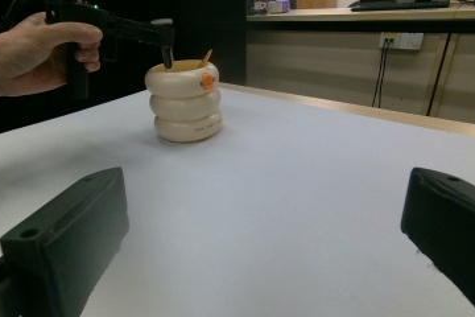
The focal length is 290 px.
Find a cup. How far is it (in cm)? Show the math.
Position in the image: (185, 98)
Edges: (149, 103), (219, 98)
Size in pixels = √((219 - 149)² + (103 - 98)²) = 70 px
Physical size ≈ 9.7 cm
Distance from the camera = focal length · physical size / size in pixels = 290 · 9.7 / 70 = 40.2 cm
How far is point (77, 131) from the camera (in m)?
0.476
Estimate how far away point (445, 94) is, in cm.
128.7
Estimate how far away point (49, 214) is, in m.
0.060
